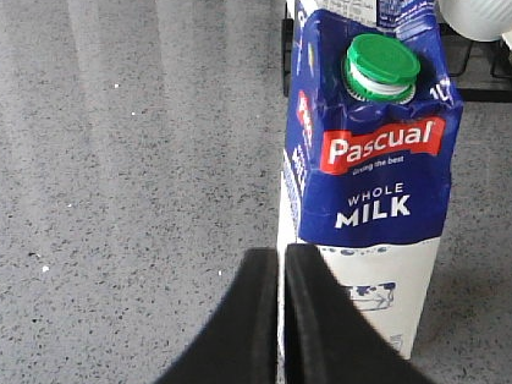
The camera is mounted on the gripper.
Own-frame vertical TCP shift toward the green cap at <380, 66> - Up.
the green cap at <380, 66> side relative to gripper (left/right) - Right.
